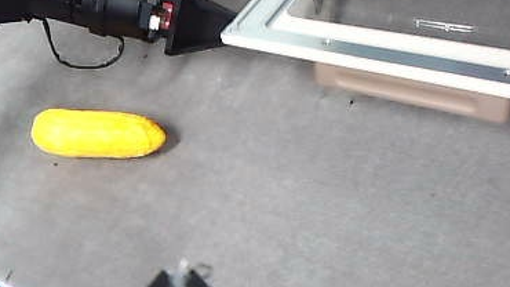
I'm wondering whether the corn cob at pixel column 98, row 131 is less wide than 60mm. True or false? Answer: True.
